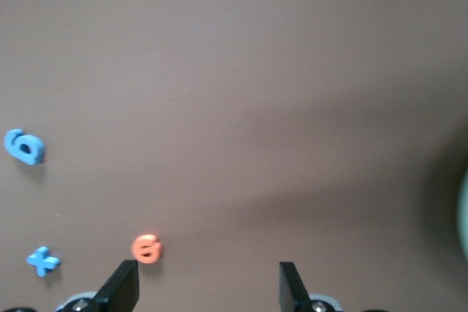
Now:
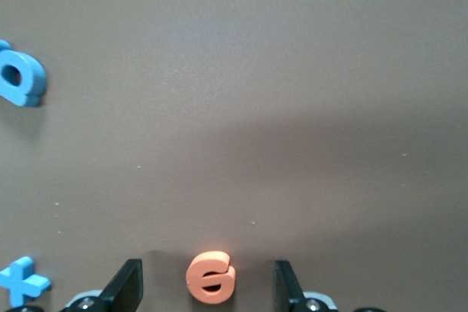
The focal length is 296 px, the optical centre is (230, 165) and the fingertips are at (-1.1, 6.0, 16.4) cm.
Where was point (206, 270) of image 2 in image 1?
[141, 245]
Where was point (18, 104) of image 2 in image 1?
[30, 164]
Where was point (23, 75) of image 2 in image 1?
[32, 148]
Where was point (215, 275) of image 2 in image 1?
[147, 248]
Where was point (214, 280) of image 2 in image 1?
[146, 250]
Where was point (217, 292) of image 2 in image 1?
[150, 257]
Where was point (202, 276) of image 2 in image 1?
[140, 249]
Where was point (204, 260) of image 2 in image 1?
[139, 240]
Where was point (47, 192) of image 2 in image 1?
[52, 210]
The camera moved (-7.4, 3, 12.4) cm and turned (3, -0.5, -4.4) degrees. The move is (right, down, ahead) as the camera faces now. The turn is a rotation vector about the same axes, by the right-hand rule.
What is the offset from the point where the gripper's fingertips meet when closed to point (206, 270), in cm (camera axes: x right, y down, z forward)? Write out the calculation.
In image 1: (141, 245)
Lens distortion: small
Corrected for the turn = (141, 245) rotated by (-3, 0.5, 4.4) degrees = (136, 255)
Parallax in x = 136 − 206 = -70 px
Pixels from centre = 136 − 230 = -94 px
Depth = (focal length × move right − pixels from centre × move ahead) / parallax = (296 × (-7.4) − (-94) × 12.4) / (-70) = (-2190.4 − (-1165.6)) / (-70) = -1024.8 / (-70) = 14.6 cm
Right of the camera = (x − centre x) × depth / focal length = (206 − 230) × 14.6 / 296 = -1.2 cm
Down from the camera = (y − centre y) × depth / focal length = (270 − 165) × 14.6 / 296 = 5.2 cm
From the fingertips = (right, down, depth) − fingertips = (-1.2, 5.2, 14.6) − (-1.1, 6.0, 16.4) = (-0.1, -0.8, -1.8) cm
Would closing now pinch that exact spot? yes
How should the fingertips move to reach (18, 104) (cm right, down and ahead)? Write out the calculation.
In image 1: (30, 164)
Lens distortion: small
Corrected for the turn = (30, 164) rotated by (-3, 0.5, 4.4) degrees = (34, 164)
Parallax in y = 164 − 104 = 60 px
Pixels from centre = 164 − 165 = -1 px
Depth = (focal length × move down − pixels from centre × move ahead) / parallax = (296 × 3 − (-1) × 12.4) / 60 = (888 − (-12.4)) / 60 = 900.4 / 60 = 15.0 cm
Right of the camera ≈ -10.9 cm
Down from the camera ≈ -3.1 cm
From the fingertips = (right, down, depth) − fingertips = (-10.9, -3.1, 15.0) − (-1.1, 6.0, 16.4) = (-9.8, -9.1, -1.4) cm
Would closing now pinch that exact spot? no
